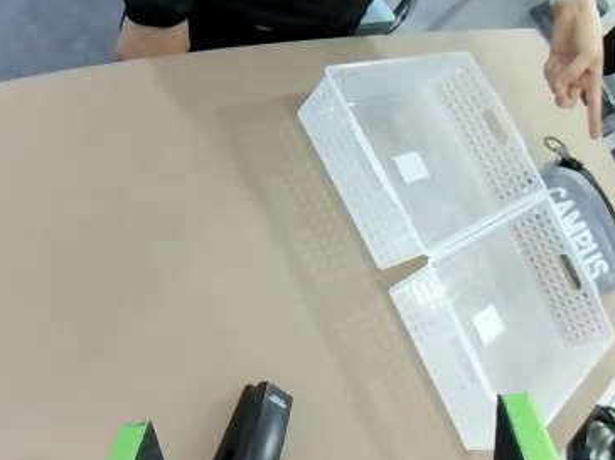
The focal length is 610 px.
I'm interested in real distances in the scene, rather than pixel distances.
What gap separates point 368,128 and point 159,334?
1.197ft

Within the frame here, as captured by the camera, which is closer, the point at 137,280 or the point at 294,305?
the point at 137,280

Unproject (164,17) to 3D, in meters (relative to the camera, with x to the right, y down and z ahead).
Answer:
(-0.145, -0.220, 0.593)

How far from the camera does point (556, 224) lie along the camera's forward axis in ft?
2.469

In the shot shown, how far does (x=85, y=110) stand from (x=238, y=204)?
0.164 metres

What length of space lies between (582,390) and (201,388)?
563 millimetres

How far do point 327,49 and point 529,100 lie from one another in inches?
17.63

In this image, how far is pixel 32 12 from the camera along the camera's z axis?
154.3cm

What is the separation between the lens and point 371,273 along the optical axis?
2.045 ft

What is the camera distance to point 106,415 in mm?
418

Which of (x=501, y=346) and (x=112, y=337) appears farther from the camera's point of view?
(x=501, y=346)

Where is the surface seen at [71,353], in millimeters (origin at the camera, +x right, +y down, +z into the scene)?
(-173, 90, 421)

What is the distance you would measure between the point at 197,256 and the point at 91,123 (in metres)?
0.150

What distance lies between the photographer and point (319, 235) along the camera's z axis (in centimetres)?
60.4

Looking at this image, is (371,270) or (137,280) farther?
(371,270)

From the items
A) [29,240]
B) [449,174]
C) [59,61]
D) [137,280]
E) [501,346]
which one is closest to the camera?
[29,240]

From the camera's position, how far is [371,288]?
0.615 m

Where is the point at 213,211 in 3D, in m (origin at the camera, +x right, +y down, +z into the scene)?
(-0.084, -0.017, 0.543)

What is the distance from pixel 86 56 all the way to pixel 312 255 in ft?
4.226

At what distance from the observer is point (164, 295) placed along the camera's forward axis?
1.590 feet

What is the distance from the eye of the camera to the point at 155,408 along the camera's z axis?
44.2cm

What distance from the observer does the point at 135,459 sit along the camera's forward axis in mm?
114

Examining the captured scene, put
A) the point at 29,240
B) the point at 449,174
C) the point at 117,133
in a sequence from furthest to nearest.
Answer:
the point at 449,174, the point at 117,133, the point at 29,240
